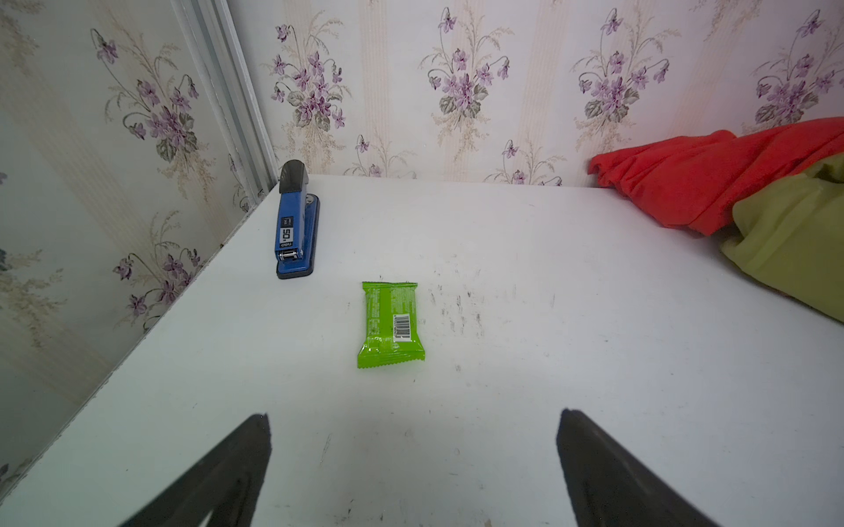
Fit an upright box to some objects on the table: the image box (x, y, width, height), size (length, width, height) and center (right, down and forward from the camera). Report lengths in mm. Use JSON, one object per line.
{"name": "green snack packet", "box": [357, 282, 68, 86], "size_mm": [73, 52, 16], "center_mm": [-28, 49, 263]}

